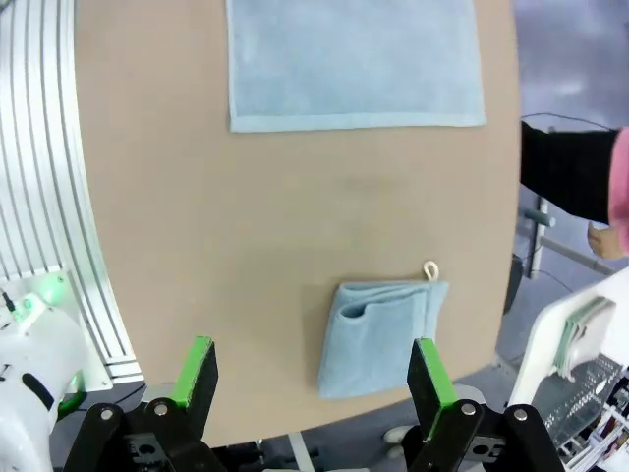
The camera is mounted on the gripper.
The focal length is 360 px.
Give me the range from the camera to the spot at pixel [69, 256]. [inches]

18.4 inches

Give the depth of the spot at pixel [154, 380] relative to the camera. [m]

0.424 meters

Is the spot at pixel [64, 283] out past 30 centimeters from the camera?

yes

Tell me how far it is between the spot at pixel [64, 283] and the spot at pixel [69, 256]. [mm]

46 millimeters

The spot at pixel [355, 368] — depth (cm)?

46.5 centimeters

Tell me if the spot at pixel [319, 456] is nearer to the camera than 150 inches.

yes

